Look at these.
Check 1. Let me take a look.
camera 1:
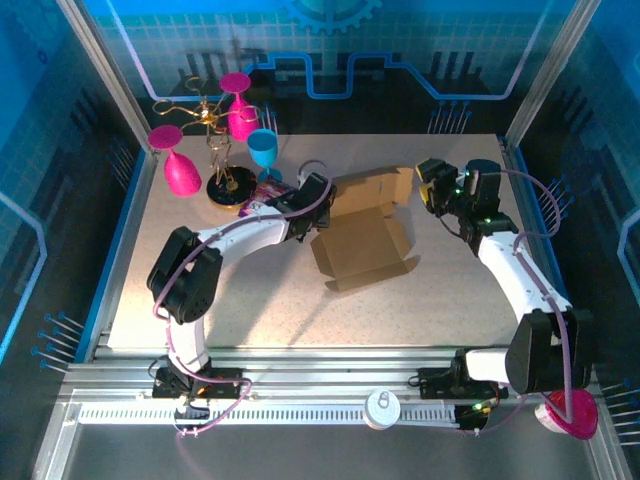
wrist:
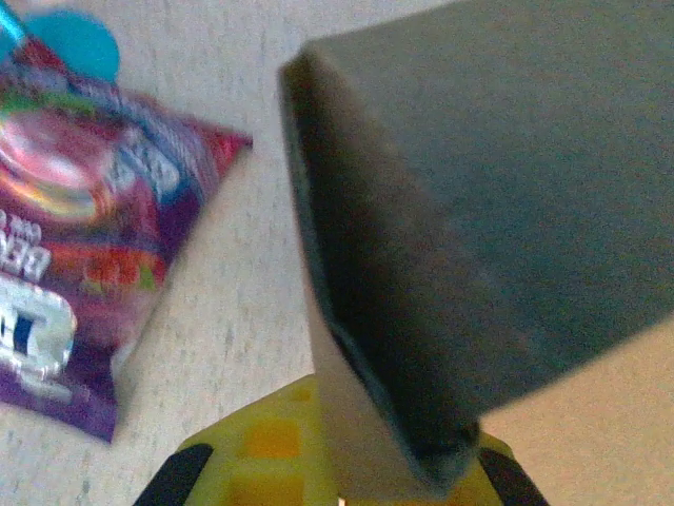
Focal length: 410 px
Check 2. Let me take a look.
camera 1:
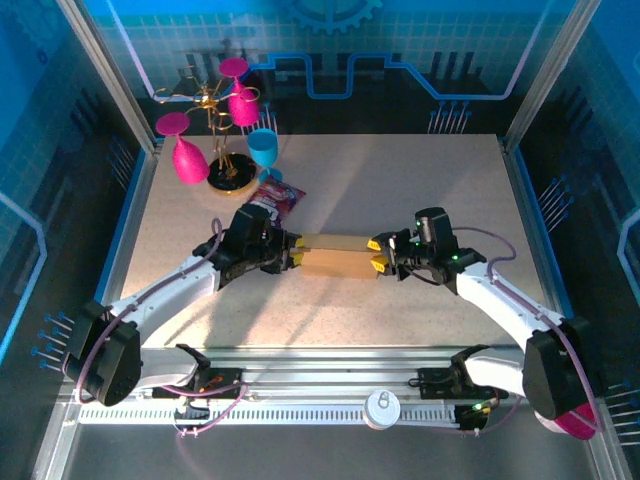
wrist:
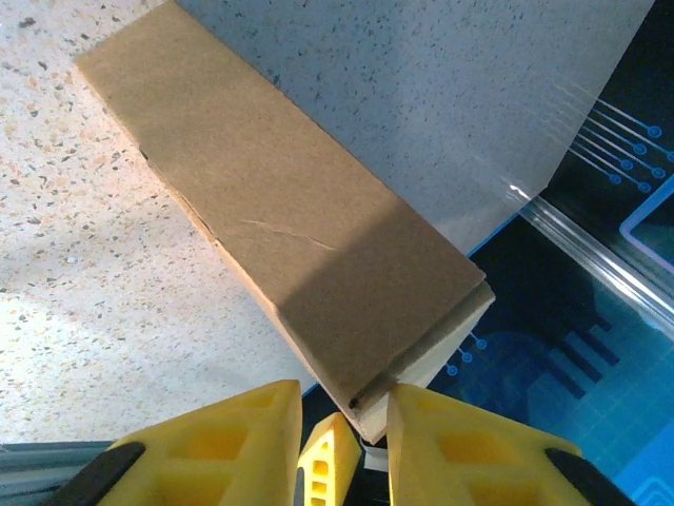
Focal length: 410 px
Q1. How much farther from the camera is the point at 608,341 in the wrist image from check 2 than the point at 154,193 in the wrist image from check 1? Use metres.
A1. 0.540

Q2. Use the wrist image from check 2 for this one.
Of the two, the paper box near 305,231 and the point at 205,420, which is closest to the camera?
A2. point at 205,420

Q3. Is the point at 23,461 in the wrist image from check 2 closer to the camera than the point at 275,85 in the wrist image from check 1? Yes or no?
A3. no

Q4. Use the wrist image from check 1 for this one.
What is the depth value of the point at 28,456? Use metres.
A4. 0.178

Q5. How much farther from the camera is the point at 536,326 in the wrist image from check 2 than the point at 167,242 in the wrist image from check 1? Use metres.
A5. 0.561

